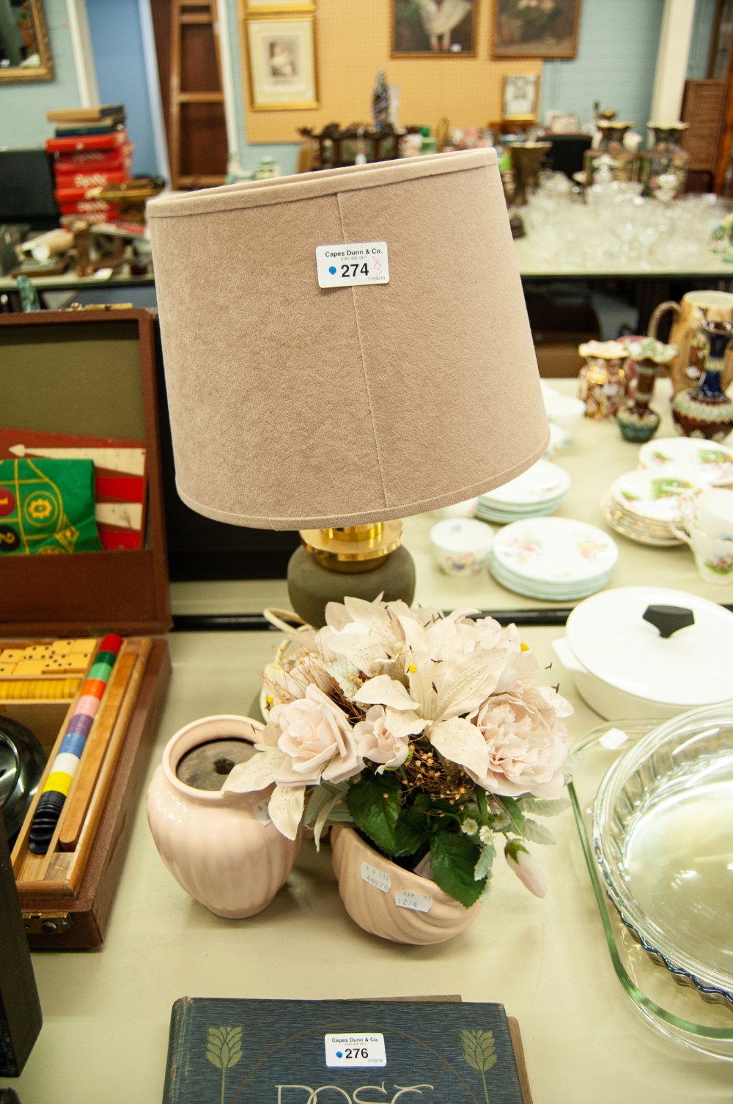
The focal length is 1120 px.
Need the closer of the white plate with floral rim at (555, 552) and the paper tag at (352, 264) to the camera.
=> The paper tag.
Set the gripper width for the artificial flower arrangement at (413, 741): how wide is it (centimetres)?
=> Something like 27.4 cm.
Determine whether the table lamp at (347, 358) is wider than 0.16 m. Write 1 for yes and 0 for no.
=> 1
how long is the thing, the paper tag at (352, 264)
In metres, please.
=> Approximately 0.056 m.
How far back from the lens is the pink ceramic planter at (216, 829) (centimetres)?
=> I'd say 98.2 cm.
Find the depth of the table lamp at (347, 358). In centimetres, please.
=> 88.4 cm from the camera.
